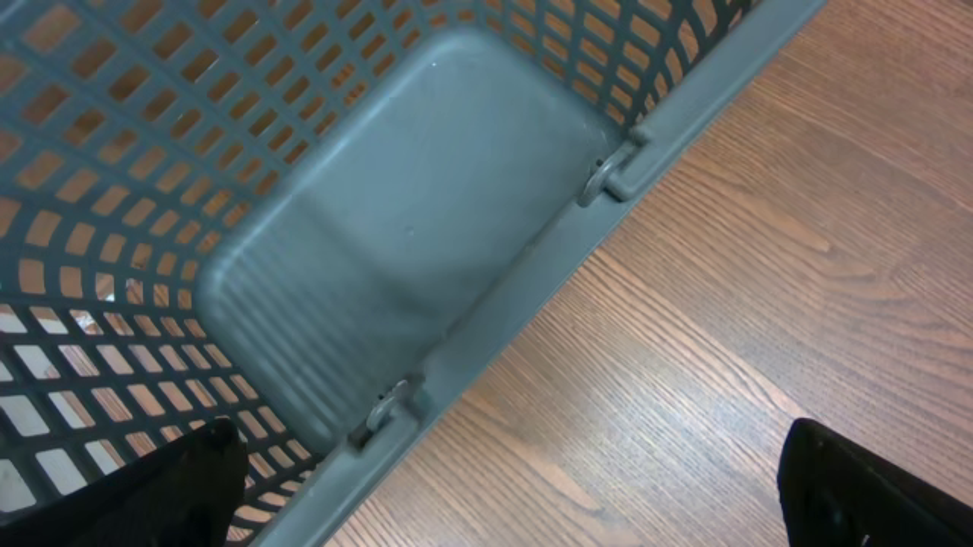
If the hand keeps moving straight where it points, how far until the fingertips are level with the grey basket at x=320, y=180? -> About 371 millimetres, forward only.
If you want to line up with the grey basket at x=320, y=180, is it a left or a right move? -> For the grey basket at x=320, y=180, it's left.
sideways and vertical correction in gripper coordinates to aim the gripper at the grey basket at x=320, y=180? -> It's 155 millimetres left and 47 millimetres down.
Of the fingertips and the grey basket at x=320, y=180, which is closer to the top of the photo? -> The grey basket at x=320, y=180 is nearer the top of the photo than the fingertips.
